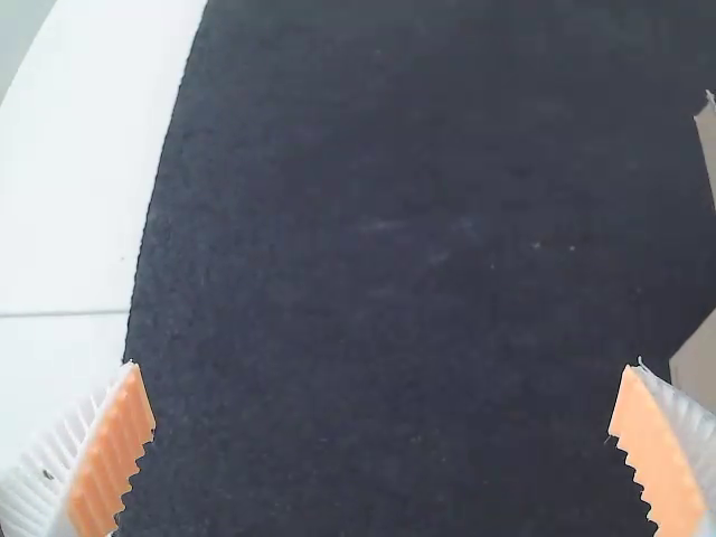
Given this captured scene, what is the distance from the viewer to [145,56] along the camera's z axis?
55.4cm

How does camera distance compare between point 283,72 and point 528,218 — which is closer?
point 528,218

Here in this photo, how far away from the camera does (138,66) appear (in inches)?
21.55

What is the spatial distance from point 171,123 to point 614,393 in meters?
0.410

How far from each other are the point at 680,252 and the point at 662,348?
8.0 centimetres

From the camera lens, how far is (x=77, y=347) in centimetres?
41.1

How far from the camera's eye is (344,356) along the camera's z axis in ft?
1.263

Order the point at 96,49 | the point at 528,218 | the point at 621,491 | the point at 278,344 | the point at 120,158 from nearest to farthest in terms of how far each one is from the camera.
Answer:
the point at 621,491 → the point at 278,344 → the point at 528,218 → the point at 120,158 → the point at 96,49

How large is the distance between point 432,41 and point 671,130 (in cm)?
22.7

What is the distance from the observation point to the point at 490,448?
13.93 inches

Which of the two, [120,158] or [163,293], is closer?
[163,293]

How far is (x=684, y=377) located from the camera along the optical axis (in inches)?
13.60

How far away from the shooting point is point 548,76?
19.41 inches

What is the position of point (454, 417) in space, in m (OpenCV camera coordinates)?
(0.041, 0.083, 0.364)

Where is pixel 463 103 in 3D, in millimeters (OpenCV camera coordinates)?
(63, -142, 480)

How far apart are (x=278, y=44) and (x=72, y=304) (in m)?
0.297

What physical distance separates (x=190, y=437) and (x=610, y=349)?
276 millimetres

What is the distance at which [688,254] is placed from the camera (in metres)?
0.407

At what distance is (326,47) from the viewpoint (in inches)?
20.51

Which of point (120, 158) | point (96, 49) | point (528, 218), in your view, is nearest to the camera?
point (528, 218)

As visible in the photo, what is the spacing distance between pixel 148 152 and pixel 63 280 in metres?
0.134

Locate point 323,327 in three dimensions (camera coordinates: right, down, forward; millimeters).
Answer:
(-40, 30, 394)

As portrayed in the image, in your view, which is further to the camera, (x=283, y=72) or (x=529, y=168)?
(x=283, y=72)
